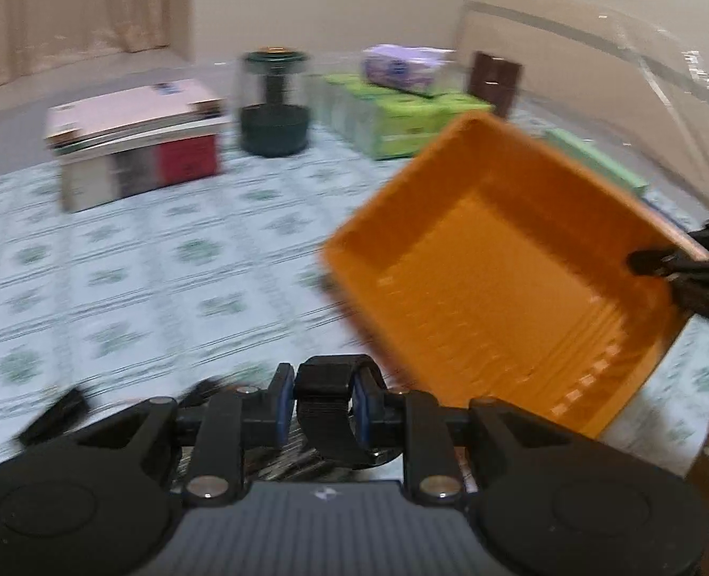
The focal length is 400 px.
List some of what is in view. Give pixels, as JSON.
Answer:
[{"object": "black watch strap", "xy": [330, 418]}]

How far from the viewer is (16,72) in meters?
1.126

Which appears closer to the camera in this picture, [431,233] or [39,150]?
[431,233]

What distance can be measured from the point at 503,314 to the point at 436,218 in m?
0.118

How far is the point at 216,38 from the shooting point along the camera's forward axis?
1072 millimetres

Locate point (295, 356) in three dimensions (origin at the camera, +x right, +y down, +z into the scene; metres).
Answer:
(-0.045, 0.053, 0.300)

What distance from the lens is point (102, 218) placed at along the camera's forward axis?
1.323 feet

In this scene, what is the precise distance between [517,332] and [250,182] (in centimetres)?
37.3

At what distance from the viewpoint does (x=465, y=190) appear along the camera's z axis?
36.9 centimetres

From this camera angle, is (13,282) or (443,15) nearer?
(13,282)

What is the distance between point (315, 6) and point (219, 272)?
4.193 ft

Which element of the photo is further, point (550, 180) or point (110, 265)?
point (110, 265)

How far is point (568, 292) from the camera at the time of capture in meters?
0.289

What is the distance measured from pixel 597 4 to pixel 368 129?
127.8cm

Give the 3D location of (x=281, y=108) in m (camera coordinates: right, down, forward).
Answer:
(-0.104, -0.262, 0.531)

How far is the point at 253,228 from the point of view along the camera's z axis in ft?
1.357

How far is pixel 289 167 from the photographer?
1.748 feet

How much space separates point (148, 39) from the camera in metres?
1.405
